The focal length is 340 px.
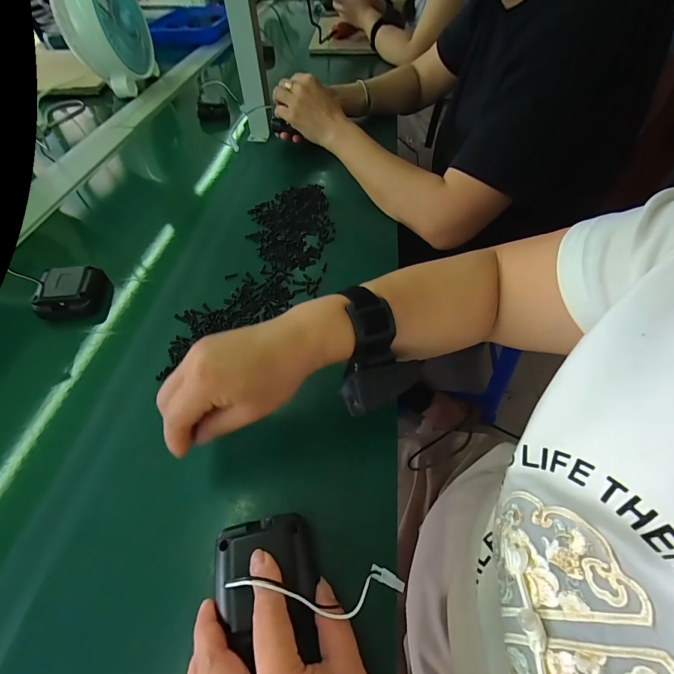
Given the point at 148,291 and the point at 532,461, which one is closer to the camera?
the point at 532,461

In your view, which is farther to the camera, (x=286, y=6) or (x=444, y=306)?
(x=286, y=6)

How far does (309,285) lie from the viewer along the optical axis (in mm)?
430

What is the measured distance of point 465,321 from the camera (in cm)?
30.1

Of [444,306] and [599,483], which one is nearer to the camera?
[599,483]

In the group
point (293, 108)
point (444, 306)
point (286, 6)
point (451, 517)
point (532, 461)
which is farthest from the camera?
point (286, 6)

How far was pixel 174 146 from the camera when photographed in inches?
40.58

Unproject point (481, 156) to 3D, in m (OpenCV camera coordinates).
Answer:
(0.227, -0.284, 0.543)

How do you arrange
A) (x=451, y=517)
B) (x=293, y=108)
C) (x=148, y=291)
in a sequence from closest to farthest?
(x=451, y=517)
(x=148, y=291)
(x=293, y=108)

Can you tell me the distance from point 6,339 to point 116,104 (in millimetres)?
678

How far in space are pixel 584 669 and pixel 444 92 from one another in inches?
35.71

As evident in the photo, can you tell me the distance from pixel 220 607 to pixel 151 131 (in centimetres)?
110.6

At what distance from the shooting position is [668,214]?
0.205 metres

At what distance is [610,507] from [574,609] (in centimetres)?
5.4

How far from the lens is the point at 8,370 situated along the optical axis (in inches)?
23.20

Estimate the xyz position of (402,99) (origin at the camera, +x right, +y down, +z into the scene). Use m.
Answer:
(0.144, -0.520, 0.755)

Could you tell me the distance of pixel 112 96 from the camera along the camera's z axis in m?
0.885

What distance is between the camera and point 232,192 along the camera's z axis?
0.625 metres

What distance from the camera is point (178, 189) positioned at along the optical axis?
1112 millimetres

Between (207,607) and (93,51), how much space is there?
109.2cm

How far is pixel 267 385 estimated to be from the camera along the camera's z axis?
0.231 m

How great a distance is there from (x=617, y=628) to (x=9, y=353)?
2.691 feet

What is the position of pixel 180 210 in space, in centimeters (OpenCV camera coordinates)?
(-52.6, -42.4, 115.5)
